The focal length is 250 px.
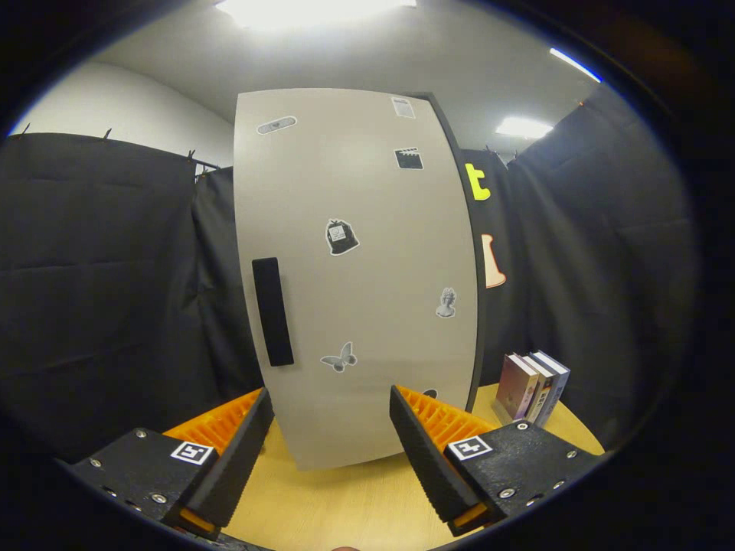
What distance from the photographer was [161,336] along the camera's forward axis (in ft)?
2.249

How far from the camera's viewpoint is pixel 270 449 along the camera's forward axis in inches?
18.79

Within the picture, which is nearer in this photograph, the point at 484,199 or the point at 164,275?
the point at 164,275

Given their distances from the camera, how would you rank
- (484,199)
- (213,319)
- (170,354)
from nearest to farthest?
(170,354) < (213,319) < (484,199)

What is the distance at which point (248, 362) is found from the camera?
0.880 metres

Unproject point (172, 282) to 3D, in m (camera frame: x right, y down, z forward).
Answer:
(-0.778, 0.025, 0.790)

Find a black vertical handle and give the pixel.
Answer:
(272, 312)

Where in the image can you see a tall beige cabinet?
[357, 275]

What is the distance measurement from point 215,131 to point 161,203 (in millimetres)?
1273

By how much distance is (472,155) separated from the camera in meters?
1.205

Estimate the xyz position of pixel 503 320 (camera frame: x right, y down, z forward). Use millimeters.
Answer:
(640, 227, 1035)

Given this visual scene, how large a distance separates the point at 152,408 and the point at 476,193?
1.830 meters

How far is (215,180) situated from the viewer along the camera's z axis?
3.333ft

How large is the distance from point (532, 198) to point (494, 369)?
951mm

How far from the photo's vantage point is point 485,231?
1120 millimetres

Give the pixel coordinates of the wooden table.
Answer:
(334, 505)

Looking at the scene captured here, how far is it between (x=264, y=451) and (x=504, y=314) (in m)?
1.124

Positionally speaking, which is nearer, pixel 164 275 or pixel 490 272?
pixel 164 275

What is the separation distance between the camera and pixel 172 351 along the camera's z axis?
71.1 cm

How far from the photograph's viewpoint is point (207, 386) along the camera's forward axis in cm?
80.6
